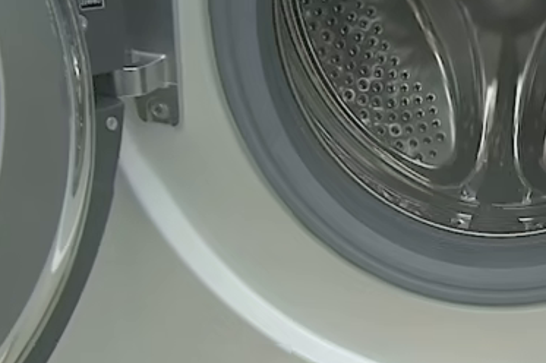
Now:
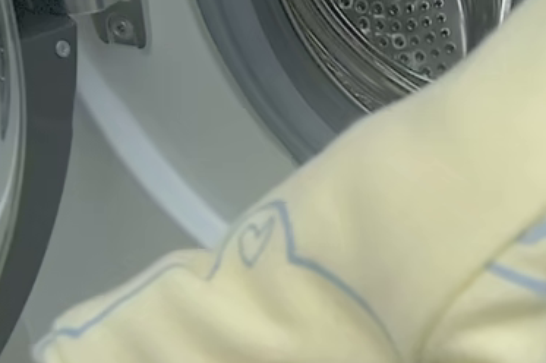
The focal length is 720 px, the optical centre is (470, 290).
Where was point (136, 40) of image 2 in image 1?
[171, 119]
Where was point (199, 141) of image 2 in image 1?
[217, 205]
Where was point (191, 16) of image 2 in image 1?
[217, 101]
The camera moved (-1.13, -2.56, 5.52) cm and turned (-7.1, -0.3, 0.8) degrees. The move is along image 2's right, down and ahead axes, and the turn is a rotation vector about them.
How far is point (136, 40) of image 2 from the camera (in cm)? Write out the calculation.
In image 1: (171, 119)
Lens distortion: small
With the camera's turn undone = (171, 119) rotated by (7.1, 0.3, -0.8) degrees = (161, 26)
Shift in x = 161 - 136 = 25 px
Pixels from centre = 161 - 470 = -309 px
Depth = (focal length * move right - pixels from centre * move ahead) / shift = (720 * (-1.13) - (-309) * 5.52) / 25 = (-813.6 - (-1705.68)) / 25 = 892.08 / 25 = 35.7 cm
